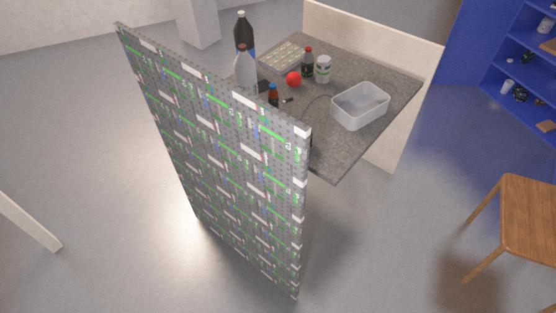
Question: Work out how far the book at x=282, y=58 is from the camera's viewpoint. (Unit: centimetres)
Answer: 166 cm.

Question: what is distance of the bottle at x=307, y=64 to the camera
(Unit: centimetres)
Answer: 152 cm.

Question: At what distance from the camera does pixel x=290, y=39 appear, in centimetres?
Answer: 182 cm.

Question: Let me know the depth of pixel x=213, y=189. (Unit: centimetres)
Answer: 146 cm.

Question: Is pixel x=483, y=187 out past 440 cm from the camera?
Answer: No.

